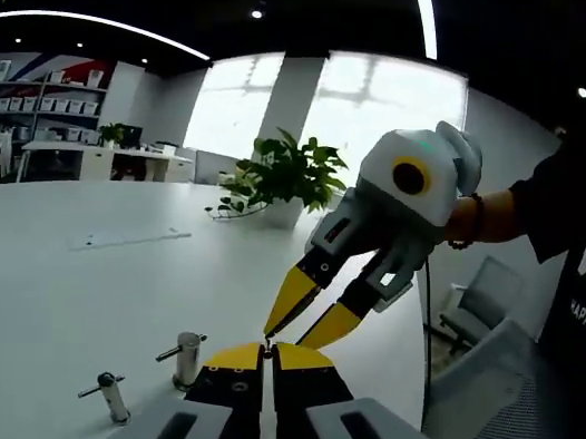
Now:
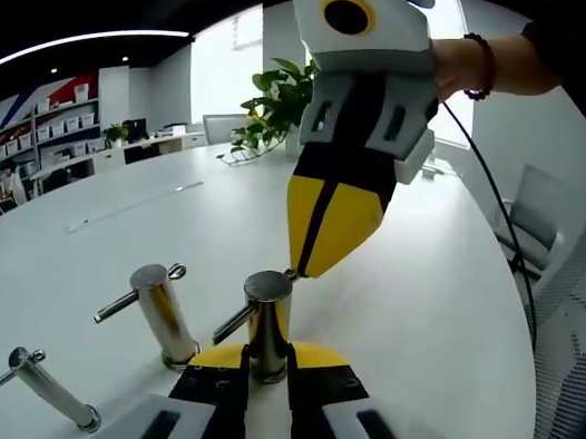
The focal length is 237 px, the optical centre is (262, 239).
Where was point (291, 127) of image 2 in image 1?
[275, 200]
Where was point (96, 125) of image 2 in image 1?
[95, 116]
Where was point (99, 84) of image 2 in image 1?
[113, 76]
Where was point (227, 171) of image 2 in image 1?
[212, 226]
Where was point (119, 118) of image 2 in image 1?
[119, 119]
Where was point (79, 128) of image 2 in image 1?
[80, 113]
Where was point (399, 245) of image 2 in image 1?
hidden
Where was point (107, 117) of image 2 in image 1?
[108, 113]
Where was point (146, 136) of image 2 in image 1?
[137, 146]
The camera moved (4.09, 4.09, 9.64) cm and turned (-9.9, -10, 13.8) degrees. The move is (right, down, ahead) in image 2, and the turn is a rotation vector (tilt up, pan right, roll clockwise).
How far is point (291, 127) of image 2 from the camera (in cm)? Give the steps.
In image 1: (275, 200)
Lens distortion: too large to triangulate
Depth by eye ≈ 66.5 cm
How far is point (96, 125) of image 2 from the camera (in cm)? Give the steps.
In image 1: (95, 116)
Lens distortion: too large to triangulate
Depth by eye ≈ 356.3 cm
